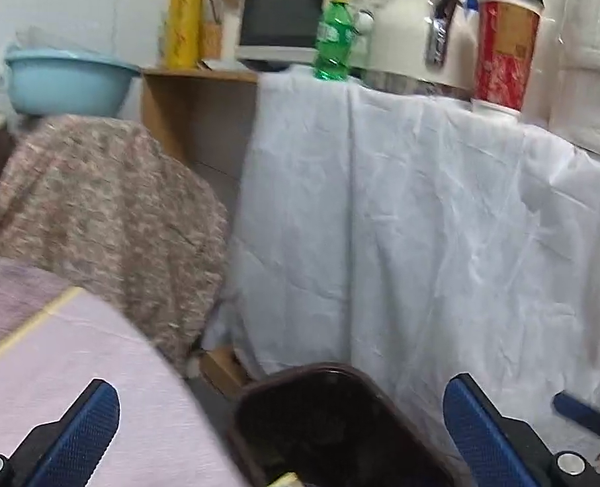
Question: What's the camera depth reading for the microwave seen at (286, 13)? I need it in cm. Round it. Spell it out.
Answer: seventy-seven centimetres

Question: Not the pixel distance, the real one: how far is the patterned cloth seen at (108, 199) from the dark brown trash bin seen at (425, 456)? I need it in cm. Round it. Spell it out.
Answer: seventy-two centimetres

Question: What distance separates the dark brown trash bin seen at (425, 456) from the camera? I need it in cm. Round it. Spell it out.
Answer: forty-three centimetres

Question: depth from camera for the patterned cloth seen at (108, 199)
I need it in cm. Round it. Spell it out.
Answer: seventy-six centimetres

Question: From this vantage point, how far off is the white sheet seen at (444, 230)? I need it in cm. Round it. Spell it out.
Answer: forty-seven centimetres

